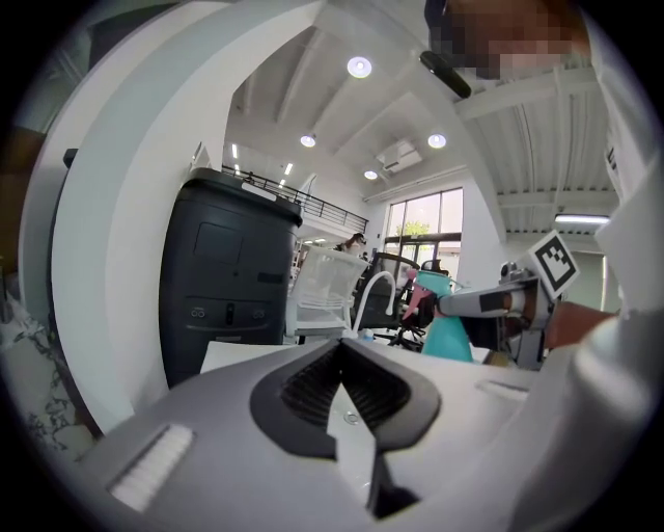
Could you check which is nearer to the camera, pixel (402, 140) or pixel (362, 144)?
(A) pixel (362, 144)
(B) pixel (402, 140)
B
